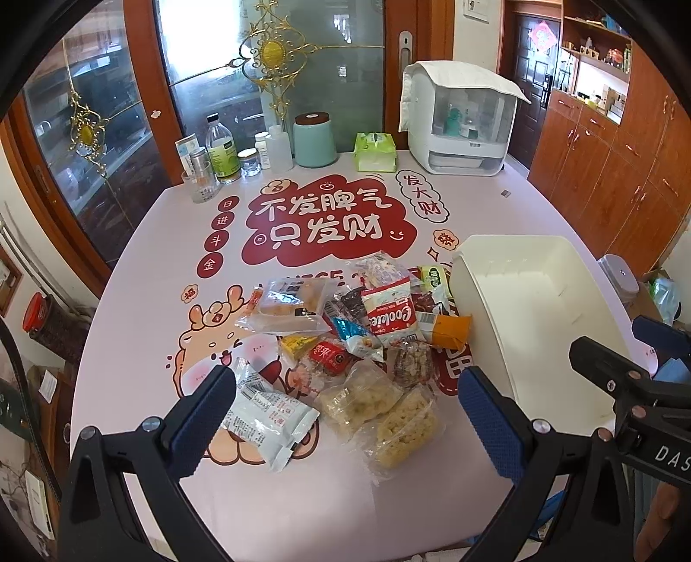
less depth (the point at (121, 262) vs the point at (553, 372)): point at (553, 372)
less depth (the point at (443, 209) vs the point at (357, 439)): point at (357, 439)
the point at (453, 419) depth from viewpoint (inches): 10.8
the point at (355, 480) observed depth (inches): 9.5
